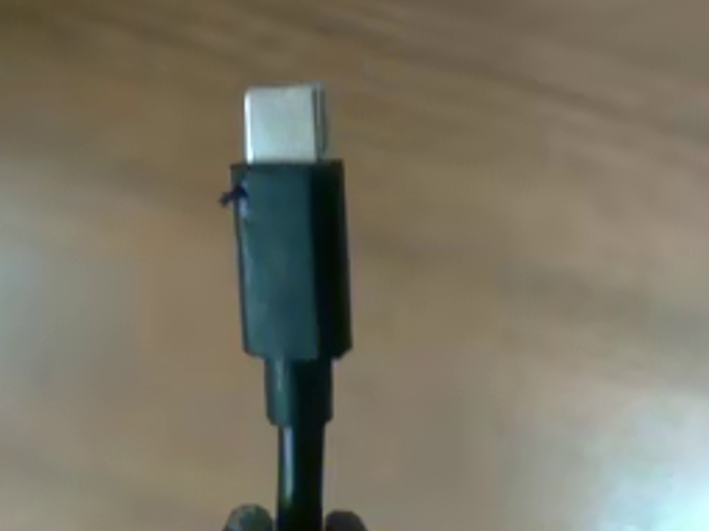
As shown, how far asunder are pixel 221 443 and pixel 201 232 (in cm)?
8.7

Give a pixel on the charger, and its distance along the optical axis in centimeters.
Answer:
(293,254), 9.0 centimeters

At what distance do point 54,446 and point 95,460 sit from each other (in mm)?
19

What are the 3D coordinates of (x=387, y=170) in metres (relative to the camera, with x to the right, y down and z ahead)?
(0.012, -0.035, 0.336)

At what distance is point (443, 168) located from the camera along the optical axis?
1.091 feet

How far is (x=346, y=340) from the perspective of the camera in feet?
0.315

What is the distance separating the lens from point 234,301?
13.93 inches

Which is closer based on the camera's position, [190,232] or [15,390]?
[190,232]

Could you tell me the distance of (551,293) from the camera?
33.6cm

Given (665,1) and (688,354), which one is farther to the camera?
(688,354)

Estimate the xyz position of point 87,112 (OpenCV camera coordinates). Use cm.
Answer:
(-10.5, -6.0, 34.7)

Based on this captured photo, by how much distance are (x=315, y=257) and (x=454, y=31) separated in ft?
0.818

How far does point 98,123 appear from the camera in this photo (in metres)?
0.348

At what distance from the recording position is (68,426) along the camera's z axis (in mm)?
375

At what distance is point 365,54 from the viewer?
32.8cm

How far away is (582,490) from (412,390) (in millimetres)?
74

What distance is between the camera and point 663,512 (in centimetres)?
34.7

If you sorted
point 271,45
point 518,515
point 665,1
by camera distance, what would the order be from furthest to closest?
1. point 518,515
2. point 271,45
3. point 665,1
